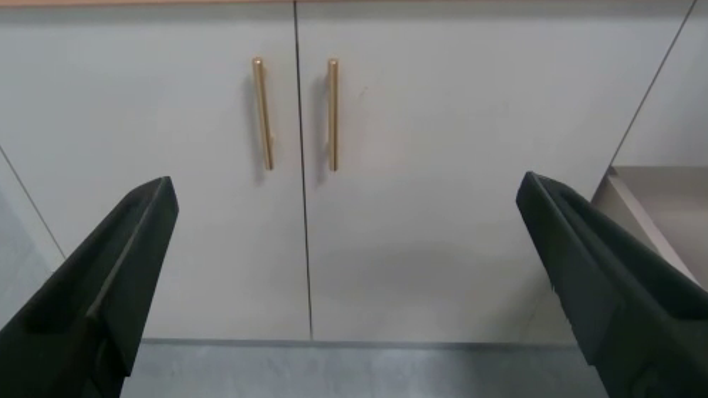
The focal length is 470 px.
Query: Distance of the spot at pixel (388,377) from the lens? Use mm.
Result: Approx. 948 millimetres.
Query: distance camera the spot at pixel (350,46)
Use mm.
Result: Approx. 499 millimetres.
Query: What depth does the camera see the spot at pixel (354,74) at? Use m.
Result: Approx. 0.523 metres.
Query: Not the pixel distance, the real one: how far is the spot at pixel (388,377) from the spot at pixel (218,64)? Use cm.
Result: Approx. 71.2 centimetres.
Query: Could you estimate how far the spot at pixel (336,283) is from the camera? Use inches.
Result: Approx. 30.6 inches.
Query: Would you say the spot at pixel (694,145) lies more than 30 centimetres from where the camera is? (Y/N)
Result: Y.
